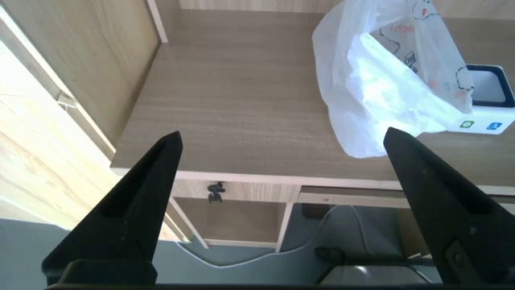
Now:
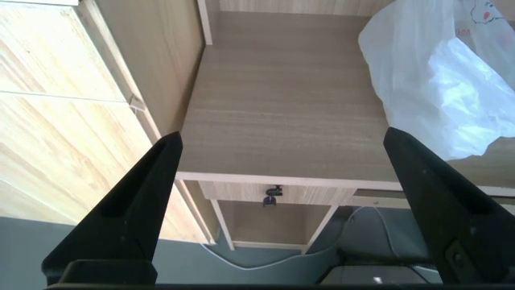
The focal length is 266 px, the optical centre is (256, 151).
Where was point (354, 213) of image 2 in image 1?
[330, 211]
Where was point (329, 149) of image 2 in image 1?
[269, 145]
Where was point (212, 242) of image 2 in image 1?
[186, 241]
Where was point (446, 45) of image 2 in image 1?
[359, 39]
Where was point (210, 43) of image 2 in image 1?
[165, 41]
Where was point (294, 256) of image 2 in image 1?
[268, 254]
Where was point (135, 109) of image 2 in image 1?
[65, 106]
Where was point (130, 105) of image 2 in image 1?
[58, 102]
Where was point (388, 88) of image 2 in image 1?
[327, 84]
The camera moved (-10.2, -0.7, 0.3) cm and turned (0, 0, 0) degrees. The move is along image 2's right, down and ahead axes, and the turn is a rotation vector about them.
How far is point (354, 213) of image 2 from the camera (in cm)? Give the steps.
Same point in image 1: (330, 211)
Lens distortion: small
Corrected for the turn = (330, 211) rotated by (0, 0, 0) degrees = (330, 211)
Parallax in x = 330 - 354 = -24 px
Pixels from centre = 330 - 256 = 74 px
Depth = (focal length * move right - pixels from centre * move ahead) / parallax = (266 * (-10.2) - 74 * 0.3) / (-24) = (-2713.2 - 22.2) / (-24) = -2735.4 / (-24) = 114.0 cm
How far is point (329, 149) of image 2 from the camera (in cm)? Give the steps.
Same point in image 1: (269, 145)
Lens distortion: small
Corrected for the turn = (269, 145) rotated by (0, 0, 0) degrees = (269, 145)
Parallax in x = 269 - 329 = -60 px
Pixels from centre = 269 - 256 = 13 px
Depth = (focal length * move right - pixels from centre * move ahead) / parallax = (266 * (-10.2) - 13 * 0.3) / (-60) = (-2713.2 - 3.9) / (-60) = -2717.1 / (-60) = 45.3 cm
